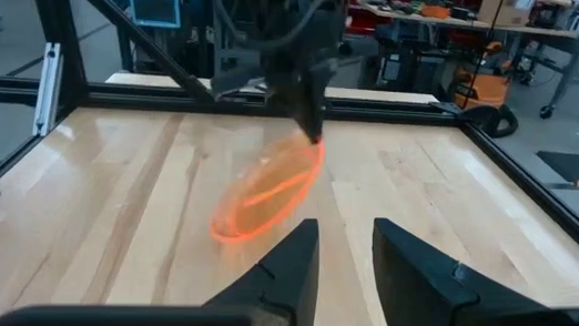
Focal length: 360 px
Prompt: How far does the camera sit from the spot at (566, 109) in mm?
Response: Around 3362mm

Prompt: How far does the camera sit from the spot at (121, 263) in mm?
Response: Around 352mm

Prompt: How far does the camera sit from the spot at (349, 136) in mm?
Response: Around 627mm

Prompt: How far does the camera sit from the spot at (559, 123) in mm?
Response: Around 3055mm

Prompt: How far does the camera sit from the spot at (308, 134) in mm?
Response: Around 408mm

